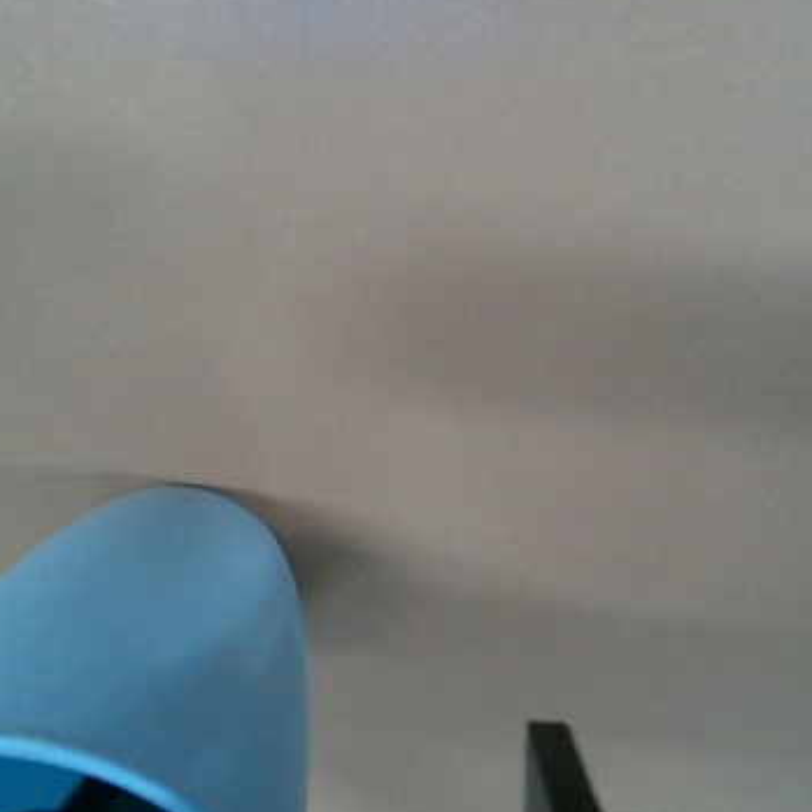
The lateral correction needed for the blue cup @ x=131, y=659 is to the left.
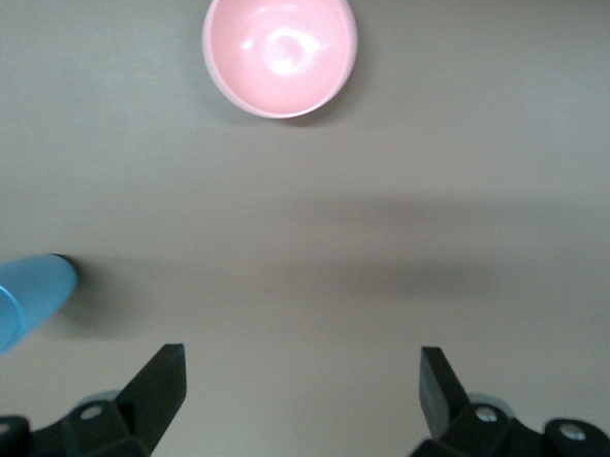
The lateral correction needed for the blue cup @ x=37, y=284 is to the left.
